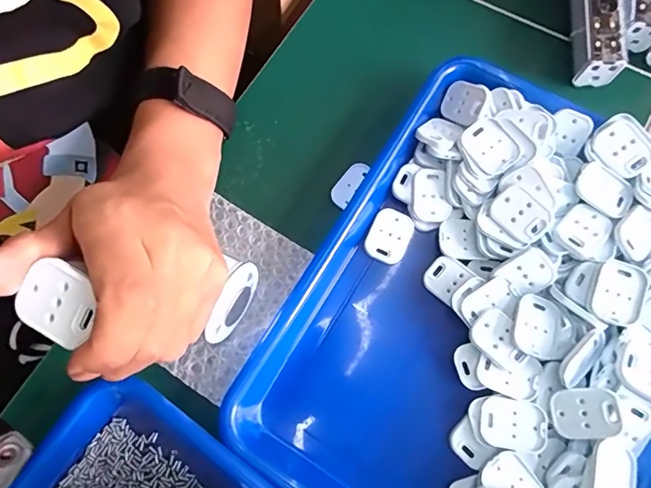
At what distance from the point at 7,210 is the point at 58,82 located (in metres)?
0.12

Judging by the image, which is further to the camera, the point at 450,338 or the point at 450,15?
the point at 450,15

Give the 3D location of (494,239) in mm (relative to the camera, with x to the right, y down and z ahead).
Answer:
(117, -3, 317)

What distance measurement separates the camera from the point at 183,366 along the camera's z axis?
312mm

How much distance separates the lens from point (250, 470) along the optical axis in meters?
0.28

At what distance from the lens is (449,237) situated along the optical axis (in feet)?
1.08

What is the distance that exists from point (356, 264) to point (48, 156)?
0.759 feet

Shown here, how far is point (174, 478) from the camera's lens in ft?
0.97

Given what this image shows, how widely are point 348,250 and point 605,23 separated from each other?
0.26 meters

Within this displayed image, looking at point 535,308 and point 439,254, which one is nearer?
point 535,308

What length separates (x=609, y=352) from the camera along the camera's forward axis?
0.954 feet

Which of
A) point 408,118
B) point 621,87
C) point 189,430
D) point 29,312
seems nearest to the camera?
point 29,312

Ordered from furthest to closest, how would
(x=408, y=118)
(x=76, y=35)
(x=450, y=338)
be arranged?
(x=408, y=118), (x=450, y=338), (x=76, y=35)

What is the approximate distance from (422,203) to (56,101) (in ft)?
0.80

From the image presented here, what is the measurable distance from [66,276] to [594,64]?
381 millimetres

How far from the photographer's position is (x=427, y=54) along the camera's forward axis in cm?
44.0

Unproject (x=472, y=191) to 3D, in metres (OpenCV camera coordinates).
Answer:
(0.105, -0.037, 0.324)

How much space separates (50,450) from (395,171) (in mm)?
298

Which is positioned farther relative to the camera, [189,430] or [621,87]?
[621,87]

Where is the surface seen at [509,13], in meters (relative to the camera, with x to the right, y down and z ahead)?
(0.163, -0.204, 0.402)

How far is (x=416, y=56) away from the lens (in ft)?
1.46

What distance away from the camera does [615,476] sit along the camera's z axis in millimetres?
268

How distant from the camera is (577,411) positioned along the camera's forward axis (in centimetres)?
28.2
